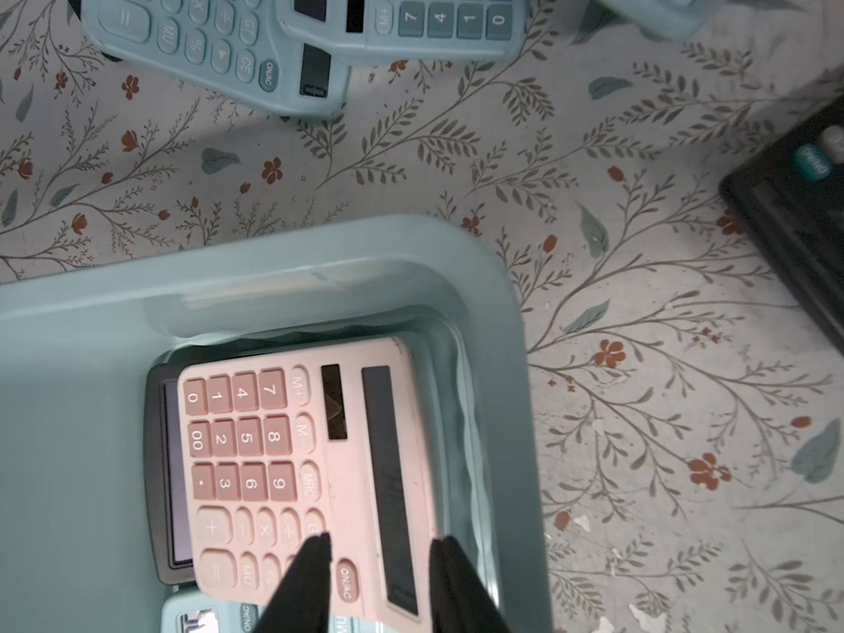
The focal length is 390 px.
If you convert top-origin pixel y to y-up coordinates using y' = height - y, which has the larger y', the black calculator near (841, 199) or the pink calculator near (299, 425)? the black calculator
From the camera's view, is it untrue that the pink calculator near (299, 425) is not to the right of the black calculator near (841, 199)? no
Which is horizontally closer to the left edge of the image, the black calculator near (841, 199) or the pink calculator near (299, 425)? the pink calculator
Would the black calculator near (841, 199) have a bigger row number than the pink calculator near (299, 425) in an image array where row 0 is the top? no
